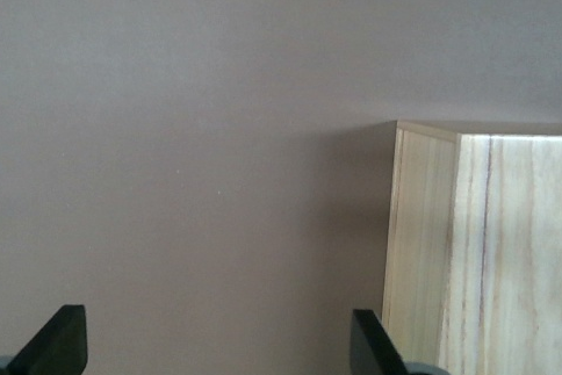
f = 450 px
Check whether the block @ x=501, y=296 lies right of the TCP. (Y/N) Y
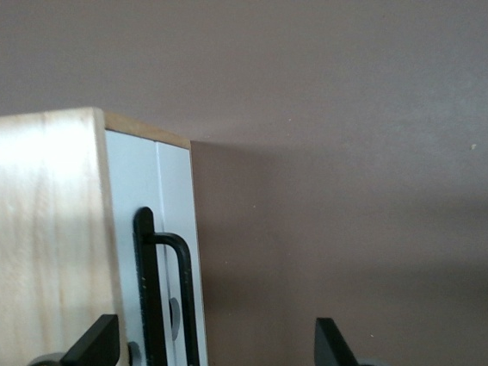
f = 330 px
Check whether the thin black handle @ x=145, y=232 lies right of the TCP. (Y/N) N
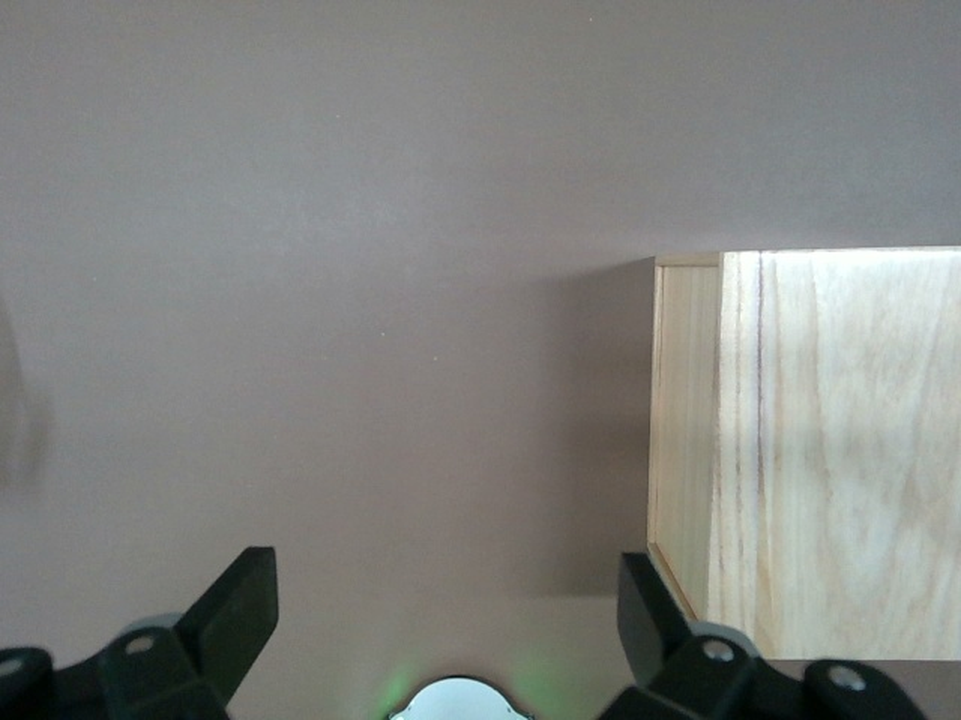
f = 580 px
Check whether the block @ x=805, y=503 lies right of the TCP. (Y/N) Y
